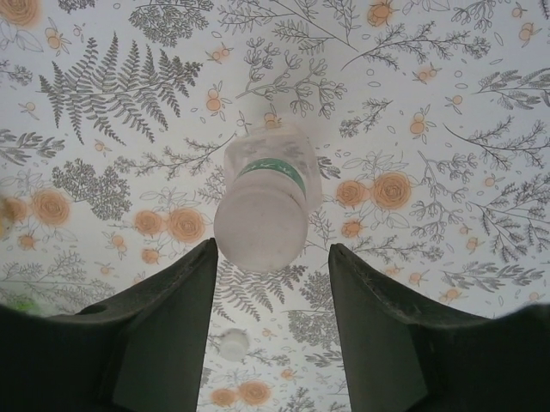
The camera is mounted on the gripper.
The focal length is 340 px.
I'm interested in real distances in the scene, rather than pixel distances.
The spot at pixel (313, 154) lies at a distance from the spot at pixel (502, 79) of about 18 cm.
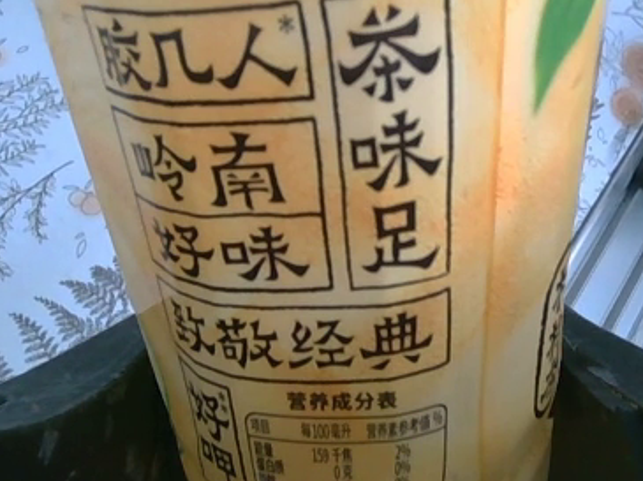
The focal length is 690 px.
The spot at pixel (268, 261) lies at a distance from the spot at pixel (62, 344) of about 29 cm.
